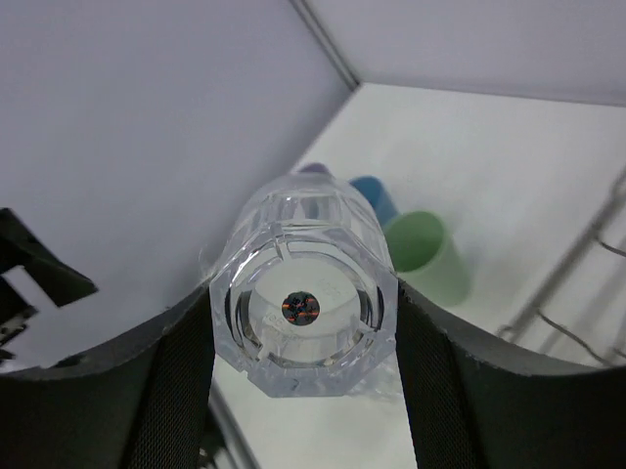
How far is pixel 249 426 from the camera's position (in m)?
0.594

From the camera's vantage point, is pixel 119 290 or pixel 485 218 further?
pixel 119 290

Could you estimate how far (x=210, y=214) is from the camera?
0.899 m

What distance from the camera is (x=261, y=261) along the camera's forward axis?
0.125 metres

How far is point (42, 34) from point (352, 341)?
0.759 meters

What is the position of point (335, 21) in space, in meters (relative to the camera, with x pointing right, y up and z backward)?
(0.053, 0.455, -0.808)

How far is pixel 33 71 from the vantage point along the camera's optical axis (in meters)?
0.630

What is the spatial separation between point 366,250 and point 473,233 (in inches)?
18.43

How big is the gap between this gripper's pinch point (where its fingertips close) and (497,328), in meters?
0.392

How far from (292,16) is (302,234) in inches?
33.68

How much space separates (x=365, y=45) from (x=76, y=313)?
0.842 meters

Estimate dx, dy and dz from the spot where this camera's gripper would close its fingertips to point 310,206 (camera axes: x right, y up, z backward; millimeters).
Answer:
(2, 32, -2)

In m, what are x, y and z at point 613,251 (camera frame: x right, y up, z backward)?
(0.339, -0.018, -0.424)

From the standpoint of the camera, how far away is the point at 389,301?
0.130m

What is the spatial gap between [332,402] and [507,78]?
0.577 meters

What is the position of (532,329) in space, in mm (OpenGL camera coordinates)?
(254, -108, -434)

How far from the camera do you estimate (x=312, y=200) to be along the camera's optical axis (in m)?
0.157

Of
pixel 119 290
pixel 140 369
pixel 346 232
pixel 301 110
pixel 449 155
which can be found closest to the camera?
pixel 140 369

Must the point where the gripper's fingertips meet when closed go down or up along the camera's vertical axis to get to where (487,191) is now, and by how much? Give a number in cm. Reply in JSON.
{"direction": "up", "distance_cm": 8.7}

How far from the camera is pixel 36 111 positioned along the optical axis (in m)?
0.652

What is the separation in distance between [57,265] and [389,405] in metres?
0.403

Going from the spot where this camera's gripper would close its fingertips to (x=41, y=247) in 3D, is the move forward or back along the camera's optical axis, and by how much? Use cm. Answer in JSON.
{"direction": "forward", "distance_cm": 18.3}

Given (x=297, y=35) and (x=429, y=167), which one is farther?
(x=297, y=35)

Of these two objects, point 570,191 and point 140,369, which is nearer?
point 140,369

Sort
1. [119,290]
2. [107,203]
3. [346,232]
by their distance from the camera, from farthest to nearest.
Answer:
[119,290]
[107,203]
[346,232]

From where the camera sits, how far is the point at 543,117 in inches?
22.61

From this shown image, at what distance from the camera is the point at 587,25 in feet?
1.527
